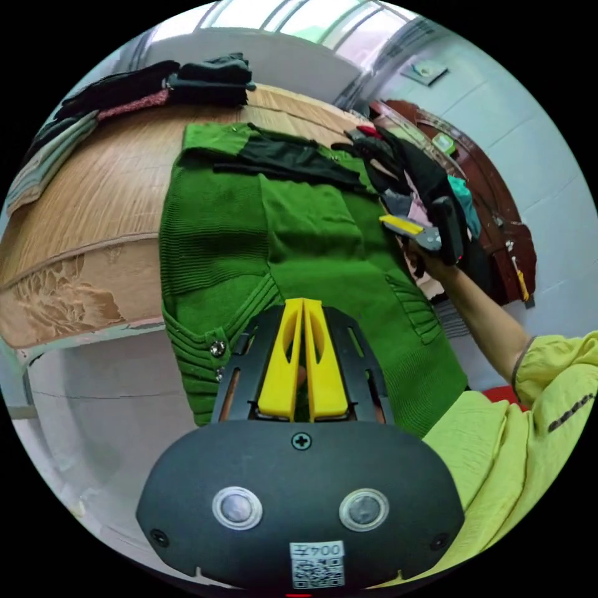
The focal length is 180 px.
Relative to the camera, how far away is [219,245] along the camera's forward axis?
231 mm

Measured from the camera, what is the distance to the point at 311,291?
0.241 metres

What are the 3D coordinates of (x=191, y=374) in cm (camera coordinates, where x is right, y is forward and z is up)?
(-12.3, 16.5, -7.8)

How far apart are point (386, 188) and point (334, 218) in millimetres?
430

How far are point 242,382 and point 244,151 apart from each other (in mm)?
446

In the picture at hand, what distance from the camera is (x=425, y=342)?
0.861 ft

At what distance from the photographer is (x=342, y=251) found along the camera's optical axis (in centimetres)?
33.3

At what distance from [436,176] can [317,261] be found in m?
0.784

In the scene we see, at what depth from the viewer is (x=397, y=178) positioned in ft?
1.985

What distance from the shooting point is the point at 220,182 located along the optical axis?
0.255 m

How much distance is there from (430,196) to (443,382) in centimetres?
71.6

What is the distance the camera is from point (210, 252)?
0.224 meters

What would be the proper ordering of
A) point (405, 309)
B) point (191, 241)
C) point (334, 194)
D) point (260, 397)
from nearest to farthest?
point (260, 397)
point (191, 241)
point (405, 309)
point (334, 194)

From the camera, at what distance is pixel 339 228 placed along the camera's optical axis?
334 mm

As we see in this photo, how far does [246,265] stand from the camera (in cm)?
24.1

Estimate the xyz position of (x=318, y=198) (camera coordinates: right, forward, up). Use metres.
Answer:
(0.037, 0.344, 0.235)

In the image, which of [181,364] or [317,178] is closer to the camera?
[181,364]

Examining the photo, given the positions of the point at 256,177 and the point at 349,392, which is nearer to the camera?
the point at 349,392

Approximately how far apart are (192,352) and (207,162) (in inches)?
14.07

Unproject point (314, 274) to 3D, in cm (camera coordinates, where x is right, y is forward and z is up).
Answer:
(1.9, 26.2, 4.7)

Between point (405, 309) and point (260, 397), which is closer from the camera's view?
point (260, 397)

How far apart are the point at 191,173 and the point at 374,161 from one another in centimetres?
75.9

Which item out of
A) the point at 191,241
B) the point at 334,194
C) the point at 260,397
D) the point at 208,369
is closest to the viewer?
the point at 260,397
